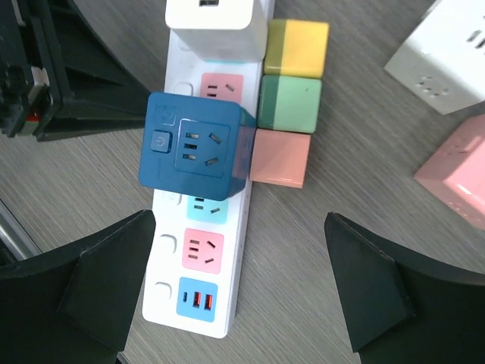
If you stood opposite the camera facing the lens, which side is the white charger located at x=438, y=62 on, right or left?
Left

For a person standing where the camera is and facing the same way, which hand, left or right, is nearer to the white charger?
Right

